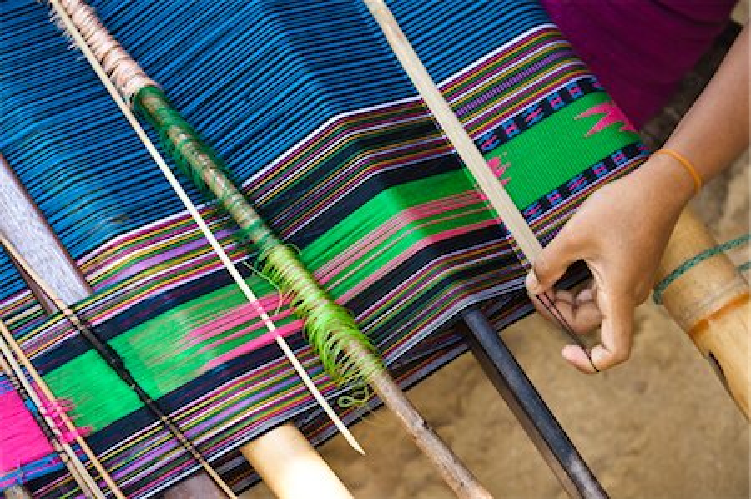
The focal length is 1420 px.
Sanity check: how long is the green thread wrapped on stick at pixel (x=272, y=251) really?
A. 7.4 inches
B. 3.4 inches
C. 10.8 inches
D. 5.1 inches
C. 10.8 inches
